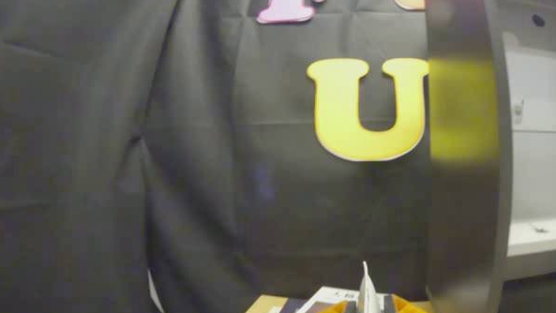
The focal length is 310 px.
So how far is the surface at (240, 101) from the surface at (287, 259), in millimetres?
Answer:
501 millimetres
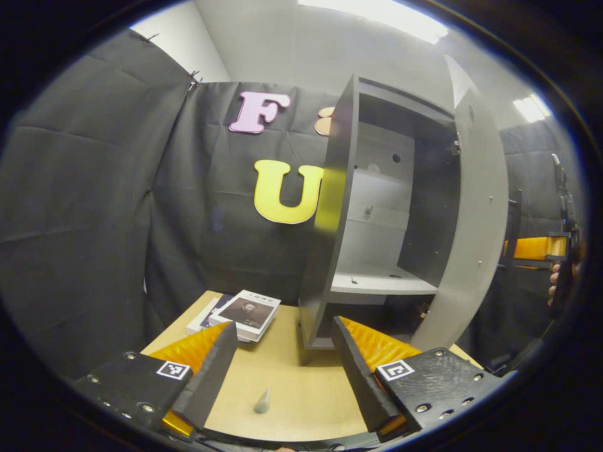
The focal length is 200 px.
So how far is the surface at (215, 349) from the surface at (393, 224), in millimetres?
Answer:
800 millimetres
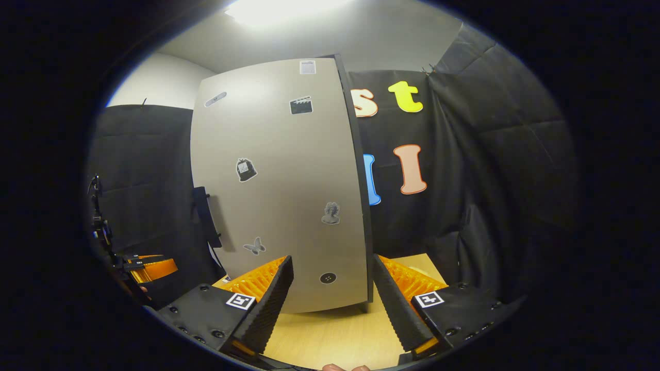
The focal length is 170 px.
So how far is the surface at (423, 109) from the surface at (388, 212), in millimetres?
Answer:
755 millimetres
